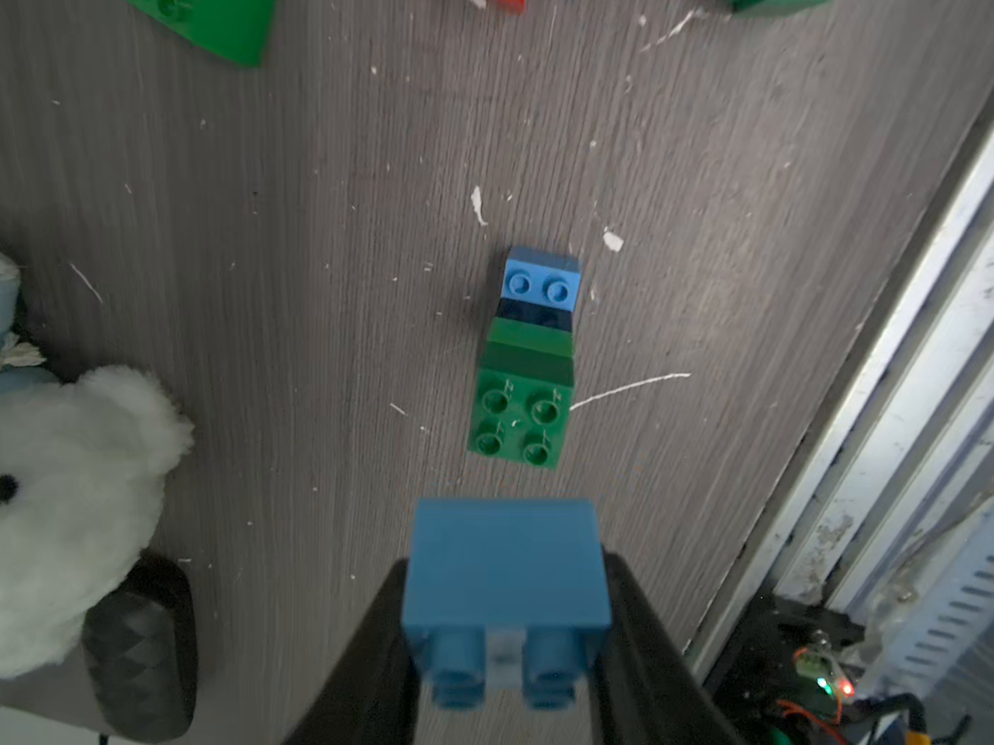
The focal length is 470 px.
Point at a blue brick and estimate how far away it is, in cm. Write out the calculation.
Position in the image: (508, 587)
Endpoints: (404, 603), (610, 605)
Span in the image = √((610 − 404)² + (605 − 603)²) = 206 px
Actual span ≈ 3.1 cm
Distance = focal length × actual span ÷ span in the image = 470 × 3.1 ÷ 206 = 7.1 cm
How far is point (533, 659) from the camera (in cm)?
6.9
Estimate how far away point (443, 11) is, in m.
0.186
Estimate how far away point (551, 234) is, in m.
0.211
